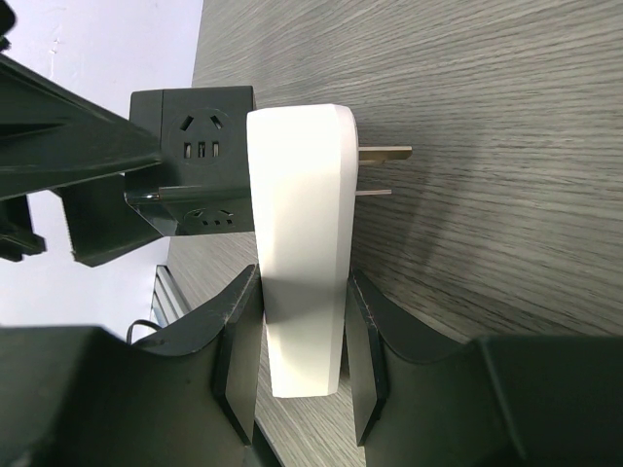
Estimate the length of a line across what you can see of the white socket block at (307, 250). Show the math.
Actual span ≈ 3.0 cm
Edges: (258, 254), (349, 248)
Span in pixels = √((349 − 258)² + (254 − 248)²) = 91 px
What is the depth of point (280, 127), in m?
0.11
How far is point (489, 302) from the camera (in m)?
0.12
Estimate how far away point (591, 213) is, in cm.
10.0
